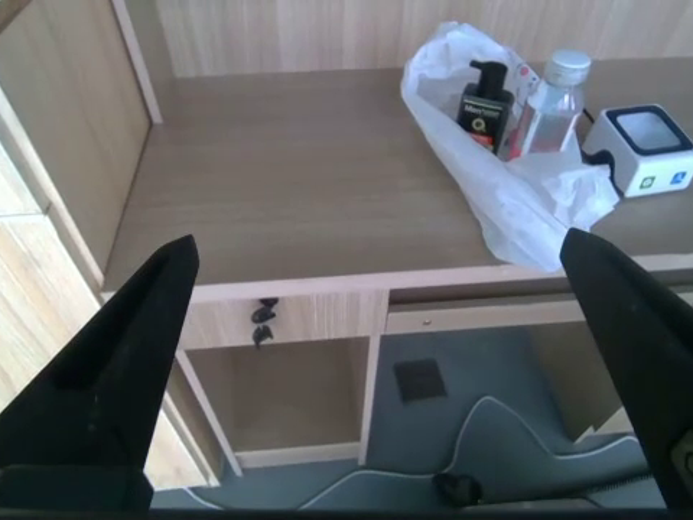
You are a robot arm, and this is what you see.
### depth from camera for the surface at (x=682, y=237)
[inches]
21.3

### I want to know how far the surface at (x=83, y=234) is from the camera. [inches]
16.9

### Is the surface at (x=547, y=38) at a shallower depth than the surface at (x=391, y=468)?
yes

